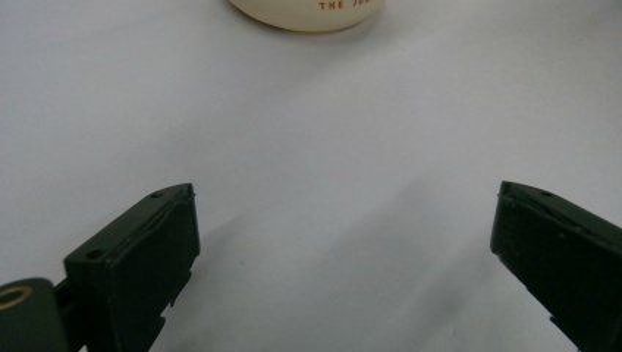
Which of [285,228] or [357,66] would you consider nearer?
[285,228]

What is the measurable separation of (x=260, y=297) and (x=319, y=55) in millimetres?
123

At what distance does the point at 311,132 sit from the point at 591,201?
0.406ft

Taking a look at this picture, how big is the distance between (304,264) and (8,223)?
103mm

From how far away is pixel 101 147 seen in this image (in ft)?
0.420

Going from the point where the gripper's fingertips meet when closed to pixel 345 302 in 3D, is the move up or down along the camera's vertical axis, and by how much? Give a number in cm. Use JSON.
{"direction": "down", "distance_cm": 3.5}

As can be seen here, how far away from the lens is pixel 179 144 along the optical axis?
13.2 centimetres

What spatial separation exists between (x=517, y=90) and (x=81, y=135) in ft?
0.685

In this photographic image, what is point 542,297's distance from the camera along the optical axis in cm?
7.0

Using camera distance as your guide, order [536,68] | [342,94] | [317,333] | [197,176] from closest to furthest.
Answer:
[317,333]
[197,176]
[342,94]
[536,68]

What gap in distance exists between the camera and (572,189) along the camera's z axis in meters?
0.137

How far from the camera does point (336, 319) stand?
103 millimetres

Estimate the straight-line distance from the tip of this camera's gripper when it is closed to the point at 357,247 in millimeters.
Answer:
20

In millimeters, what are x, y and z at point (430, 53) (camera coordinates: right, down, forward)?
(66, -68, 176)

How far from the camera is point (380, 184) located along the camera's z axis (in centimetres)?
13.0

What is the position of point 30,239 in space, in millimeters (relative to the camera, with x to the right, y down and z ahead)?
(-96, 22, 107)

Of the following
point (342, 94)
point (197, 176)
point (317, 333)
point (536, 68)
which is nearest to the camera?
point (317, 333)

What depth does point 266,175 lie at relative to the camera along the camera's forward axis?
128mm

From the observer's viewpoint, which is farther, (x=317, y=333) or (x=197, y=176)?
(x=197, y=176)

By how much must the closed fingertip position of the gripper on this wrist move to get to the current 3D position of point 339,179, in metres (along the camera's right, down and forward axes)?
(0.002, -0.006, 0.016)

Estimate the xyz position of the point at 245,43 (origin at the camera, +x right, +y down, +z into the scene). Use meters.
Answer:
(-0.034, -0.070, 0.167)

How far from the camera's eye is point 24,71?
144 mm

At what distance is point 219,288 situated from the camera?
10.5cm

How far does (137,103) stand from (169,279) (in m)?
0.098

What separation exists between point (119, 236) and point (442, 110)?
0.472ft

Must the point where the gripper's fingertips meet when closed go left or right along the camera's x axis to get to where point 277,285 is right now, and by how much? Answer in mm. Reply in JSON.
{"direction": "left", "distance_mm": 21}

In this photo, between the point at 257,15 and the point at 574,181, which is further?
the point at 257,15
